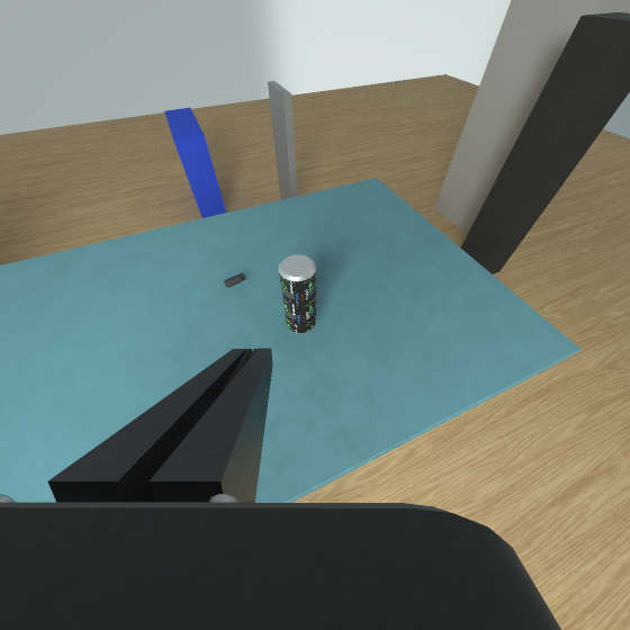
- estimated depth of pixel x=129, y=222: 212.0 cm.
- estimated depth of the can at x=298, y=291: 38.5 cm.
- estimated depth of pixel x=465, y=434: 116.8 cm.
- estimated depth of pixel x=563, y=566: 91.5 cm.
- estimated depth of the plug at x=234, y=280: 53.3 cm.
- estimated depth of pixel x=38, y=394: 40.8 cm.
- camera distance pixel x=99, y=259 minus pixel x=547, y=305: -100.9 cm.
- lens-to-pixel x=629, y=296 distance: 164.0 cm.
